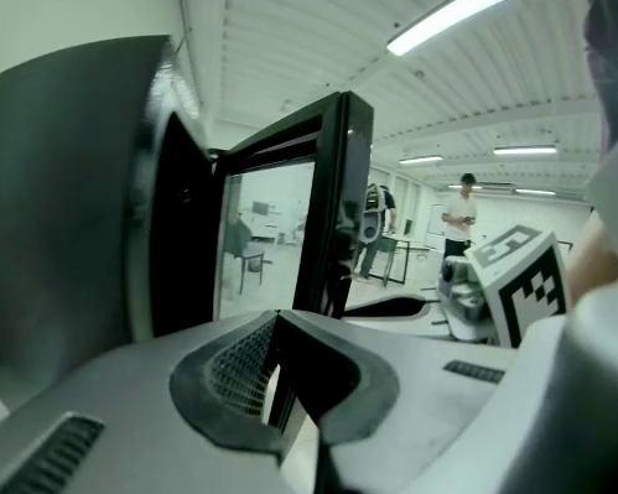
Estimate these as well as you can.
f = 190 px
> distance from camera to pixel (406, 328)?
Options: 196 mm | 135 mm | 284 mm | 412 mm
135 mm
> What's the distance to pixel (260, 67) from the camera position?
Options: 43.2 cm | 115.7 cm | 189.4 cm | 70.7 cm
189.4 cm
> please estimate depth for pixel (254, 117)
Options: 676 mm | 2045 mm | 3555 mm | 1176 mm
3555 mm
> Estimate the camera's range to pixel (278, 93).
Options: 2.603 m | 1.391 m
2.603 m
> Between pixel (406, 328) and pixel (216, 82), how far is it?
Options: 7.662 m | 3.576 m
3.576 m
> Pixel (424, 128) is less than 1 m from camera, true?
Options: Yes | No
No
